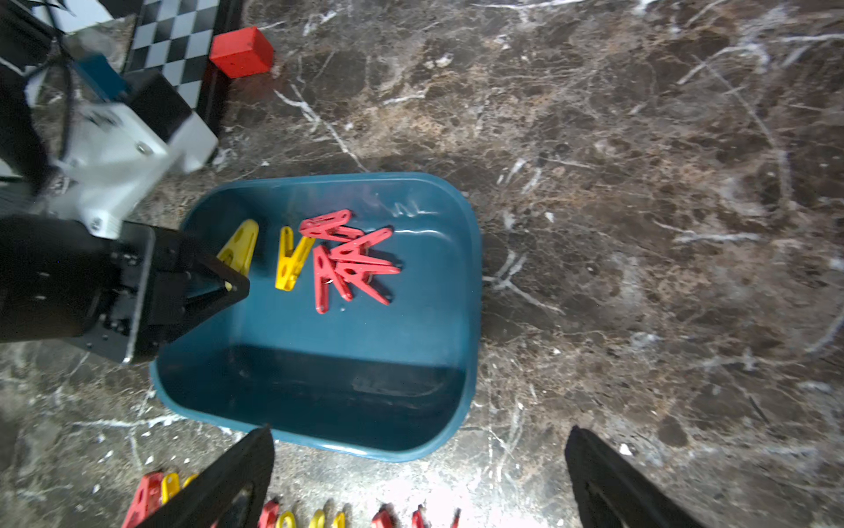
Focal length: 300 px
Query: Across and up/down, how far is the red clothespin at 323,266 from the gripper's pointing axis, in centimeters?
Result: Move the gripper 8.6 centimeters to the left and 2.8 centimeters down.
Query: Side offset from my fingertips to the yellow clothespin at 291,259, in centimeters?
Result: Approximately 11.7 centimeters to the left.
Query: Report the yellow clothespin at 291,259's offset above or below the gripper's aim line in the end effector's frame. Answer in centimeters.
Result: It's 2.4 centimeters down in the gripper's frame.
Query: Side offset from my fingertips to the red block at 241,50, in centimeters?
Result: Approximately 19.4 centimeters to the left.
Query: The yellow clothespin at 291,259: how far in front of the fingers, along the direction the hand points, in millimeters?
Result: Roughly 183 millimeters.
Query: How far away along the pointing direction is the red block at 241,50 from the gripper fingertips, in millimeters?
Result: 324 millimeters ahead.
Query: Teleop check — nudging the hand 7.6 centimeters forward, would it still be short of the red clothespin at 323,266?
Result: yes
